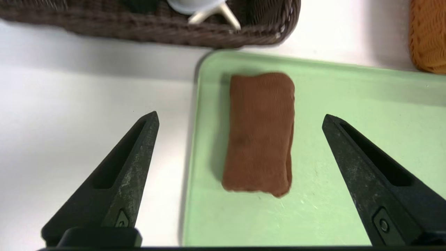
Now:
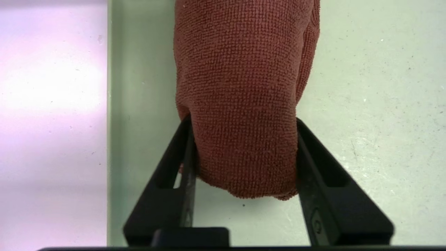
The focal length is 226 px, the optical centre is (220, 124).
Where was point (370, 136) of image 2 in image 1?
[323, 164]
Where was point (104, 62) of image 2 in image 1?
[186, 113]
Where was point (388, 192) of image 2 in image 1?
[332, 193]
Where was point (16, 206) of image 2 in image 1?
hidden
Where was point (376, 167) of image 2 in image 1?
[326, 180]
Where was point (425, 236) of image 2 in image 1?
[348, 216]
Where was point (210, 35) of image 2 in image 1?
[263, 116]
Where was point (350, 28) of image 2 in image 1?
[314, 110]
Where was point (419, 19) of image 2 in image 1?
[344, 109]
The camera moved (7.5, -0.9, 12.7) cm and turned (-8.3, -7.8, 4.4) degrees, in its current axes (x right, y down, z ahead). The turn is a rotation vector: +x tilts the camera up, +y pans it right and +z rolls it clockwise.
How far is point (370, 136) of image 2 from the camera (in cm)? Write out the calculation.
Same point in image 1: (323, 164)
Lens distortion: small
Without the rotation = (323, 164) rotated by (8.3, 7.8, -4.4) degrees = (363, 123)
Parallax in y = 123 - 136 = -13 px
Pixels from centre = 123 - 124 = -1 px
Depth = (focal length * move down - pixels from centre * move ahead) / parallax = (226 * (-0.9) - (-1) * 12.7) / (-13) = (-203.4 - (-12.7)) / (-13) = -190.7 / (-13) = 14.7 cm
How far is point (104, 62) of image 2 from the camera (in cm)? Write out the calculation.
Same point in image 1: (186, 113)
Lens distortion: small
Without the rotation = (186, 113) rotated by (8.3, 7.8, -4.4) degrees = (215, 82)
Parallax in x = 215 - 104 = 111 px
Pixels from centre = 215 - 220 = -5 px
Depth = (focal length * move right - pixels from centre * move ahead) / parallax = (226 * 7.5 - (-5) * 12.7) / 111 = (1695 - (-63.5)) / 111 = 1758.5 / 111 = 15.8 cm
